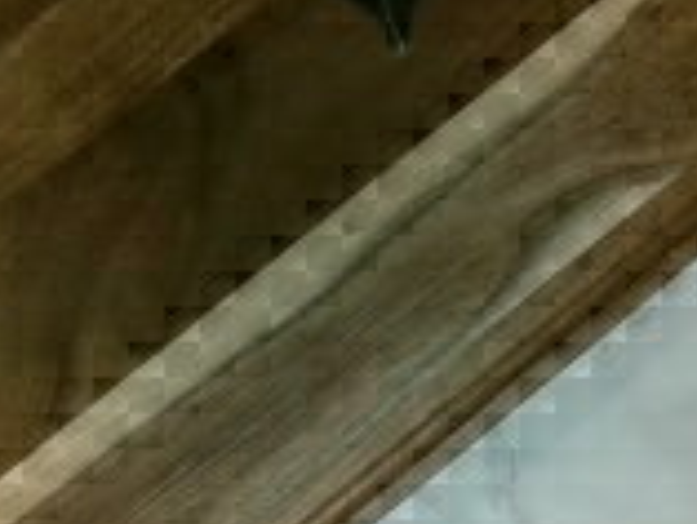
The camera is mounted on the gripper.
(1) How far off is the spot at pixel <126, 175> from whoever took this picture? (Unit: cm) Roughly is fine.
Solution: Approximately 47 centimetres.
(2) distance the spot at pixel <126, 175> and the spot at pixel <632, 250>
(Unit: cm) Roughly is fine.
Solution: Approximately 17 centimetres.
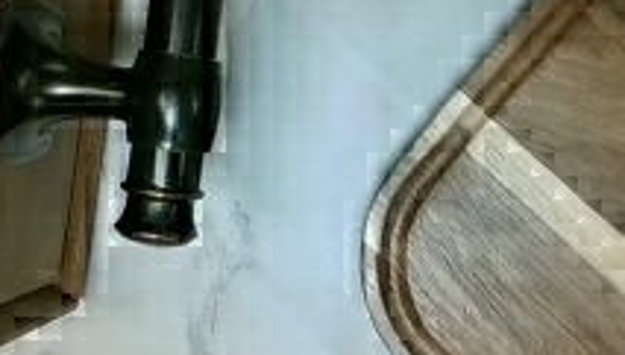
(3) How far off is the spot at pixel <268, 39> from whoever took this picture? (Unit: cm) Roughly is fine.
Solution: Approximately 34 centimetres.
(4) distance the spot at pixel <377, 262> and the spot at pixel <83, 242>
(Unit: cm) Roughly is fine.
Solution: Approximately 11 centimetres.
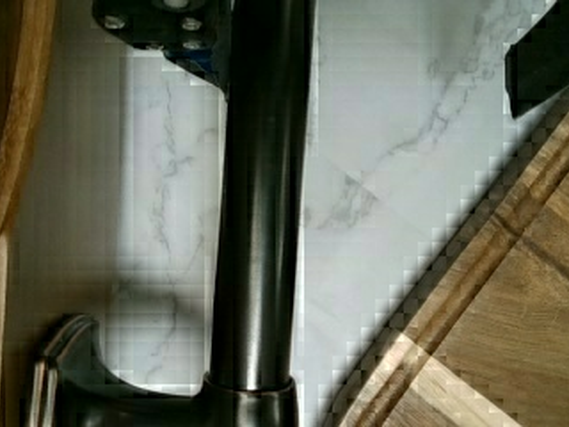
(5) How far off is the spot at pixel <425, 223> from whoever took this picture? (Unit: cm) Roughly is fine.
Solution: Approximately 23 centimetres.
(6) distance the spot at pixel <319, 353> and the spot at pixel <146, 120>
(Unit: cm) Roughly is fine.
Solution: Approximately 12 centimetres.
